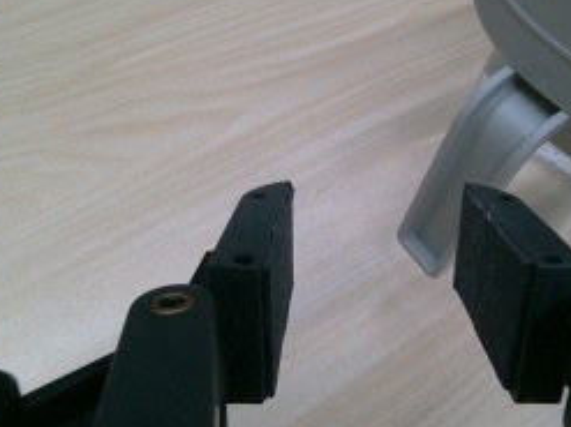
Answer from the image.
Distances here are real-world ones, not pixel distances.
The vector from pixel (1, 229) to pixel (232, 326) has a length of 15.2 centimetres.
The vector from pixel (84, 328) to pixel (345, 400) has a length of 9.2 centimetres.
The vector from pixel (95, 294) to pixel (269, 268) has a length of 12.3 centimetres.
Between pixel (345, 400) and pixel (269, 268), the more distant from the lens is pixel (345, 400).
Pixel (61, 250) is at a depth of 19.5 centimetres.
From the viewpoint of this photo, pixel (95, 294) is 18.6 centimetres away.
